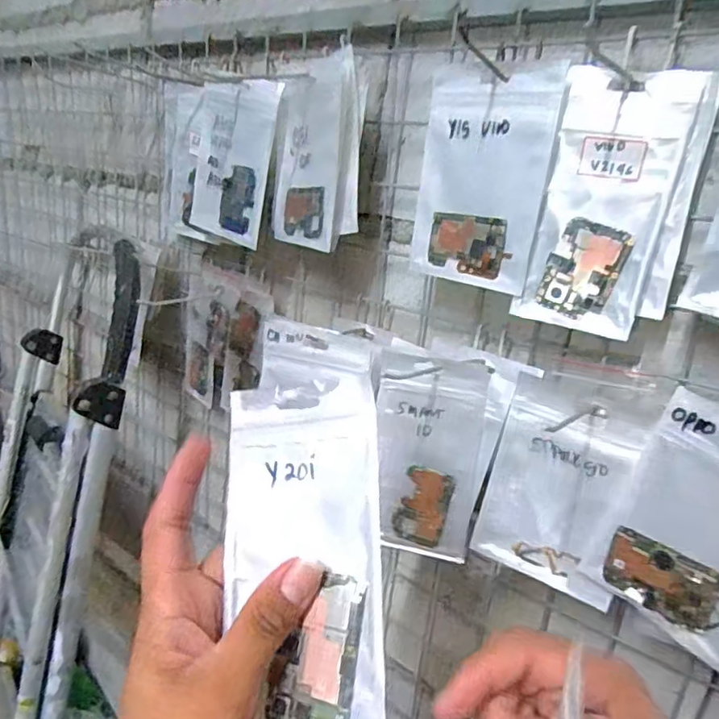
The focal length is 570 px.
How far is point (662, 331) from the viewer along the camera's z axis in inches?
16.30

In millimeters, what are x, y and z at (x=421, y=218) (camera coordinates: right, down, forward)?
(50, -113, 456)

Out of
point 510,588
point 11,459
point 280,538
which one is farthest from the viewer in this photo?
point 11,459

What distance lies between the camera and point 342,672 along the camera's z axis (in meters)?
0.245

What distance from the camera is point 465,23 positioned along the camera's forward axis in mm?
442

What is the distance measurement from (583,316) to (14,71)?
99.8 cm

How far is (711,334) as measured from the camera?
0.393m

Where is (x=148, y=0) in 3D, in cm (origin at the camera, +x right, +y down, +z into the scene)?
(-26.6, -45.2, 71.4)

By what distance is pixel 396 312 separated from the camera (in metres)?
0.552

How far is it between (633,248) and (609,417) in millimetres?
114

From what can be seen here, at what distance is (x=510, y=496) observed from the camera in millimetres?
436

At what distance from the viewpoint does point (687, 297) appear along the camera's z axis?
0.362m

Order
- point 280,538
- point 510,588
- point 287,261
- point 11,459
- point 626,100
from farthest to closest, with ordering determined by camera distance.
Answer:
point 11,459
point 287,261
point 510,588
point 626,100
point 280,538

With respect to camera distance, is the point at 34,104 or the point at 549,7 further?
the point at 34,104

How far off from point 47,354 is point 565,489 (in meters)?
0.823

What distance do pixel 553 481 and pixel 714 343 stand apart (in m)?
0.146

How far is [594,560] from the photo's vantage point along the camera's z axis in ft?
1.341

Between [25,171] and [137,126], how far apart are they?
1.194ft

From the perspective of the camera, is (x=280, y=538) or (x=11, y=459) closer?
(x=280, y=538)

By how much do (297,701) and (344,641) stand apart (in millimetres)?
33

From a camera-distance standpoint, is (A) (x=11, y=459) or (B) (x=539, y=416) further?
(A) (x=11, y=459)

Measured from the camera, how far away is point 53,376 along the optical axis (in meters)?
0.932

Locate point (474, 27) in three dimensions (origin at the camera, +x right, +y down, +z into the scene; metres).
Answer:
(0.089, -0.258, 0.439)
